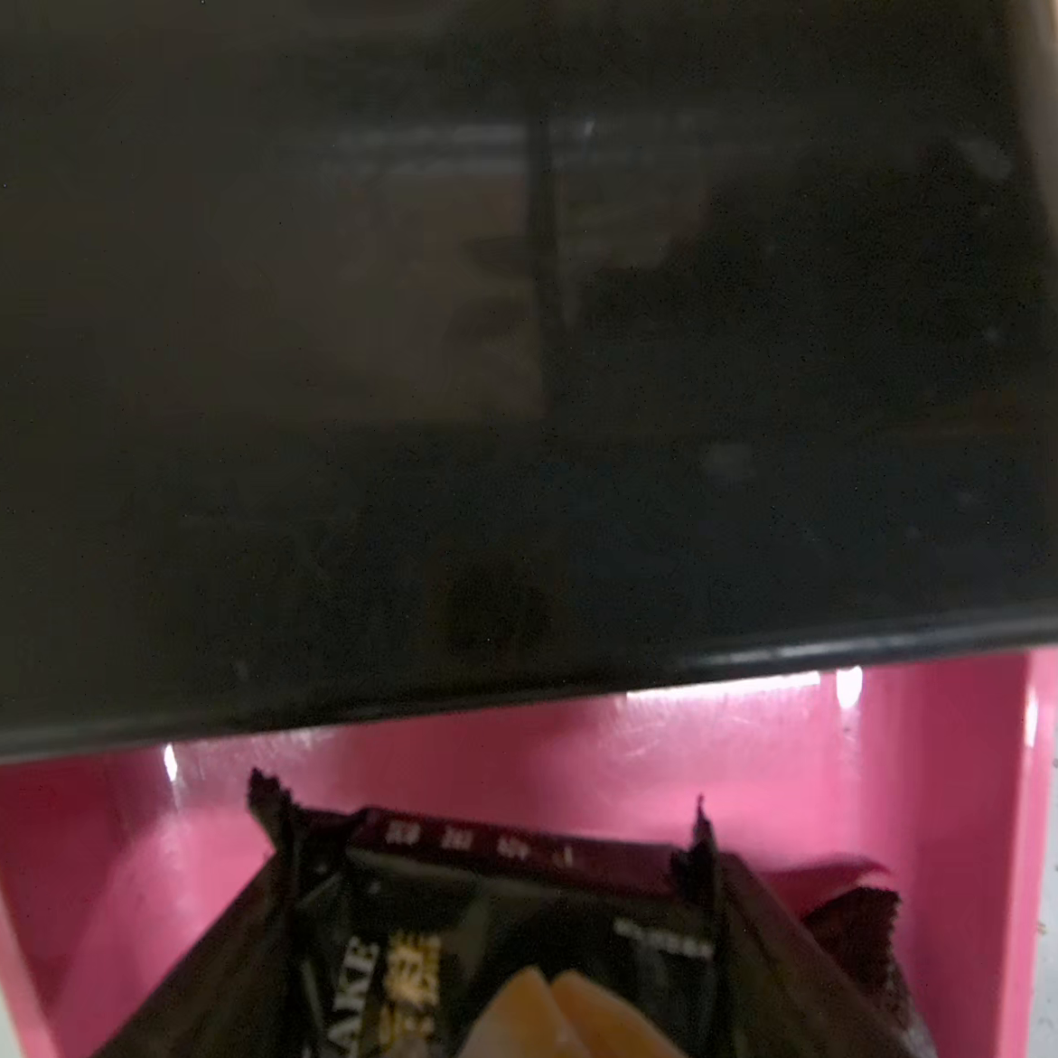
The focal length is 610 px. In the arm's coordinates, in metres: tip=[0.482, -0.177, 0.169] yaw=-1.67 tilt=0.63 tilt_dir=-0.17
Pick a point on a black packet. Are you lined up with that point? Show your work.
Black packet: pixel (429, 950)
Spot straight below the gripper: (509, 882)
Gap right in the image ≈ -0.011 m
Gap up in the image ≈ -0.001 m
Image right, in the arm's axes = (cos(yaw), sin(yaw)) = (cos(-1.67), sin(-1.67)) = (-0.099, -0.995)
Image up, in the arm's axes = (-sin(yaw), cos(yaw)) = (0.995, -0.099)
Move = gap right × image right + gap up × image up = -0.011 × (-0.099, -0.995) + (-0.001) × (0.995, -0.099) = (0.000, 0.011) m
Target = tip + move = (0.482, -0.177) + (0.000, 0.011) = (0.482, -0.166) m
Length of the move = √(0.000² + 0.011²) = 0.011 m
Lined up (within 0.02 m)? 0.011 < 0.02, so yes
